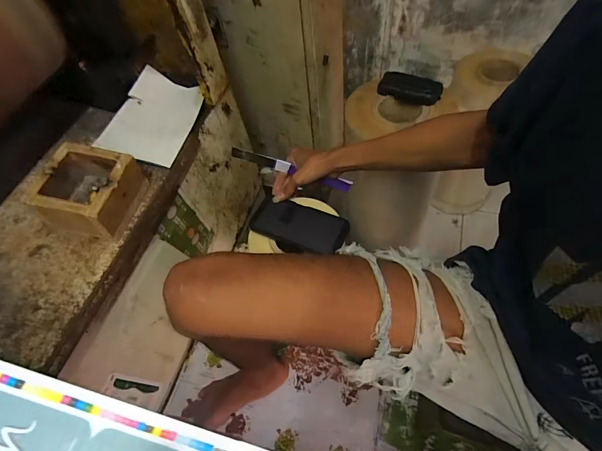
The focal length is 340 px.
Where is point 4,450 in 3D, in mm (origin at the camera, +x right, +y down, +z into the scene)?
(-194, 147, 220)

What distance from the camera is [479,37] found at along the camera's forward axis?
0.895m

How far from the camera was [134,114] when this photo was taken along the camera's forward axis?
65.7 centimetres

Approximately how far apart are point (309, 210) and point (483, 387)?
0.360 m

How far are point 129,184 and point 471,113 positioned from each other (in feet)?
1.669

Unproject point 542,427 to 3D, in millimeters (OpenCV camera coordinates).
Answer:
(263, 220, 365)

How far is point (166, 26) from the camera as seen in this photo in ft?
2.181

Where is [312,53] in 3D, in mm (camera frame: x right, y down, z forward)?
(29, -415, 808)

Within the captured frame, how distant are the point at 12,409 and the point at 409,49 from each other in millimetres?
1117

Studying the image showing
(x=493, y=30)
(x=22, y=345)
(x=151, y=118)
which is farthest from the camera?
(x=493, y=30)

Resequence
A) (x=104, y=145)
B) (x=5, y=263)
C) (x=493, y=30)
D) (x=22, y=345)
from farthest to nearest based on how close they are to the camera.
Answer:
1. (x=493, y=30)
2. (x=104, y=145)
3. (x=5, y=263)
4. (x=22, y=345)

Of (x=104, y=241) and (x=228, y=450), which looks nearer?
(x=228, y=450)

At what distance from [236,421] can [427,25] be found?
1086 mm

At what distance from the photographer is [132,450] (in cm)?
23.3

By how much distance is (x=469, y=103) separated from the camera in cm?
71.7

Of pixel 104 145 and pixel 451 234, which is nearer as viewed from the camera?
pixel 104 145

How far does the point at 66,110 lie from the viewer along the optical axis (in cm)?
67.9

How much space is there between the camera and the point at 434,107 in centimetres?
58.0

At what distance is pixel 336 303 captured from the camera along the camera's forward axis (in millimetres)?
348

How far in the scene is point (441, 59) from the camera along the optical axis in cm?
96.8

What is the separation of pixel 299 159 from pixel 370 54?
0.620 metres

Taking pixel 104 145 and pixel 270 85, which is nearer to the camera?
pixel 104 145

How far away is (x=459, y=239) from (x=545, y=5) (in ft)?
1.975
